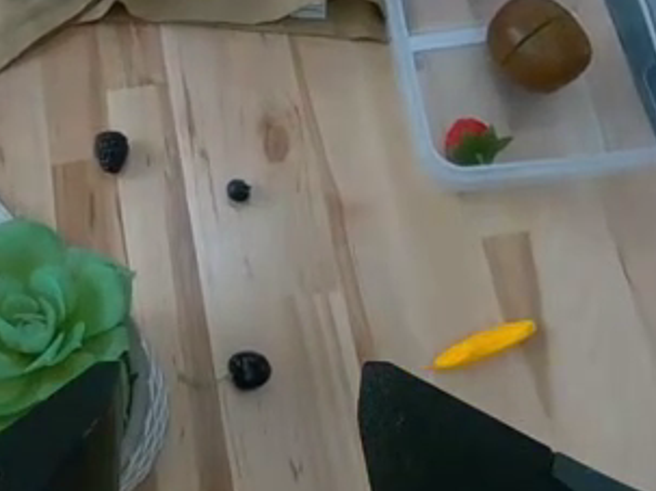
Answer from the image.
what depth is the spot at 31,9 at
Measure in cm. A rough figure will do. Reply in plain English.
The spot at 31,9 appears at a camera distance of 48 centimetres.

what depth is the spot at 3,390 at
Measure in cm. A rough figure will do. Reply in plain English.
The spot at 3,390 appears at a camera distance of 26 centimetres.

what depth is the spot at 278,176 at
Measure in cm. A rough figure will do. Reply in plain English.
The spot at 278,176 appears at a camera distance of 47 centimetres.

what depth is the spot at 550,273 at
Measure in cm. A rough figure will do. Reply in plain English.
The spot at 550,273 appears at a camera distance of 48 centimetres.

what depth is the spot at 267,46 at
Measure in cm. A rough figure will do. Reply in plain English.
The spot at 267,46 appears at a camera distance of 50 centimetres.

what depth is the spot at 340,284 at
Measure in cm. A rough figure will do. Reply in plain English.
The spot at 340,284 appears at a camera distance of 46 centimetres.

